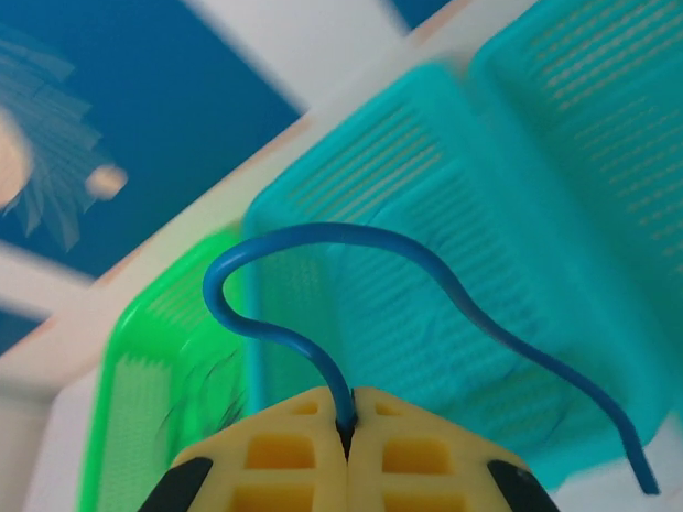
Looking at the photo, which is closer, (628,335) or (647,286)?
(628,335)

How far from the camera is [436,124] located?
0.424 meters

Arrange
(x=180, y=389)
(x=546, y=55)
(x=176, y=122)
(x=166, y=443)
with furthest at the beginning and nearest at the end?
(x=180, y=389), (x=166, y=443), (x=176, y=122), (x=546, y=55)

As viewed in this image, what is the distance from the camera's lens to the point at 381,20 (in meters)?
0.387

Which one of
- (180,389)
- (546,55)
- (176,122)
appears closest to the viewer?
(546,55)

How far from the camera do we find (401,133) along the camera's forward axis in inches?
17.15

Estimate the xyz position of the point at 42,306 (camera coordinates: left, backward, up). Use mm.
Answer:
(454, -653, -77)

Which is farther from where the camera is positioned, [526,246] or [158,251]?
[158,251]

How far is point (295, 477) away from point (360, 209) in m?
0.442

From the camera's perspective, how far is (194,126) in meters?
0.447

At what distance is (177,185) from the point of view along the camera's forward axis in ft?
1.659

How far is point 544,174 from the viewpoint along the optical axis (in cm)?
27.1

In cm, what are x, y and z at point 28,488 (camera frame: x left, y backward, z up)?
(56.9, -78.1, -42.2)

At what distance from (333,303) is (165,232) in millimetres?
252

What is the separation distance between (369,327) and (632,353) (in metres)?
0.260

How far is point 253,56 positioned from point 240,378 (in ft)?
1.159

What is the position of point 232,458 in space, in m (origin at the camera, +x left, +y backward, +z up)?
(0.016, -0.064, -0.030)

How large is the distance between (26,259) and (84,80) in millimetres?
300

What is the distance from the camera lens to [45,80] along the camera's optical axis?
0.392 m

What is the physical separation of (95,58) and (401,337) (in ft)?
1.226

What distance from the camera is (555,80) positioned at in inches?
14.62

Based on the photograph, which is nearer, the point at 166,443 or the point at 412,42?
the point at 412,42

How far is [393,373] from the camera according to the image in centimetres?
39.3
